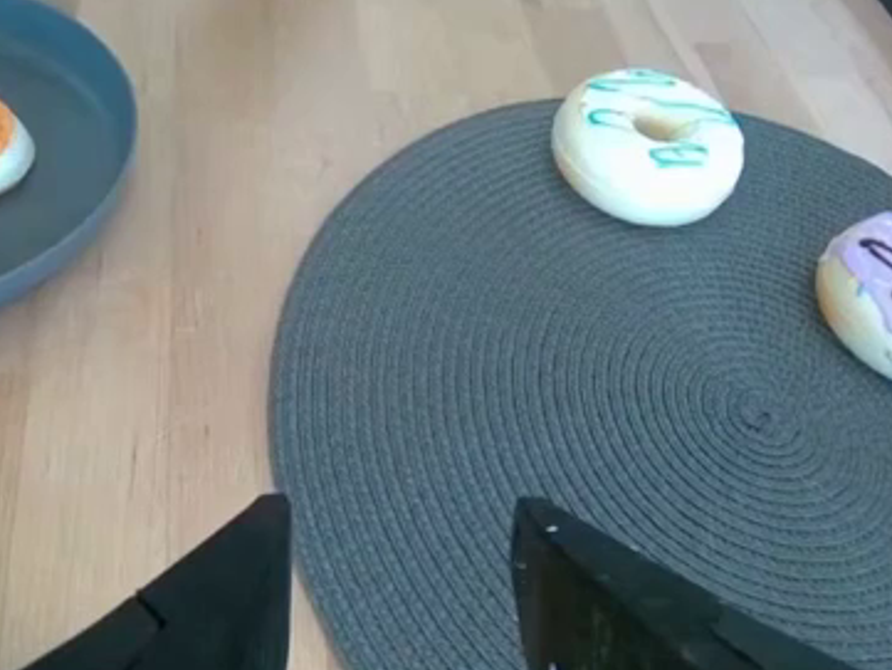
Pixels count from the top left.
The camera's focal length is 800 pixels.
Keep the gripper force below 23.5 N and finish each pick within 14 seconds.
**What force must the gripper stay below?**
23.5 N

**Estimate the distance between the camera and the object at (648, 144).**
Roughly 34.1 centimetres

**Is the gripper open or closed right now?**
The gripper is open, with a gap between its two dark fingers.

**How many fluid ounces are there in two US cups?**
Two US cups hold 16 US fluid ounces.

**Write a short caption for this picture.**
Gripper approaching iced donuts on a round mat

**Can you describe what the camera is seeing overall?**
A round, dark grey woven mat lies on a light wooden surface, with two decorated donuts on it, one of them cut off by the right edge. Part of a blue-grey dish holding an orange and white item shows at the upper left. Two dark gripper fingers reach in from the bottom.

